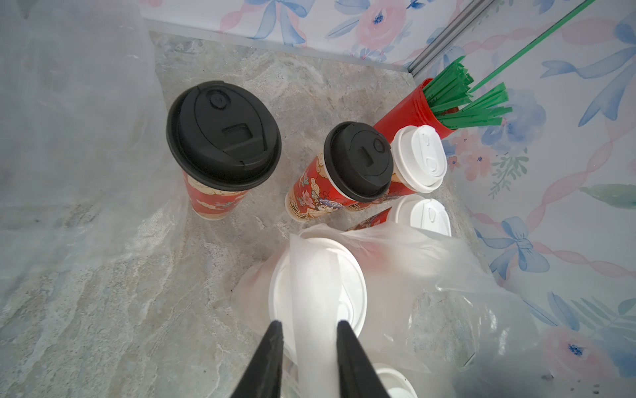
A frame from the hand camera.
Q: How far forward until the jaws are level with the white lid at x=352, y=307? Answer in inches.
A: 2.5 in
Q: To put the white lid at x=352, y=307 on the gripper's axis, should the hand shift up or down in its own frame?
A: down
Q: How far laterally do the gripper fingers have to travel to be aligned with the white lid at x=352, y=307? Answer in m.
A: 0.032 m right
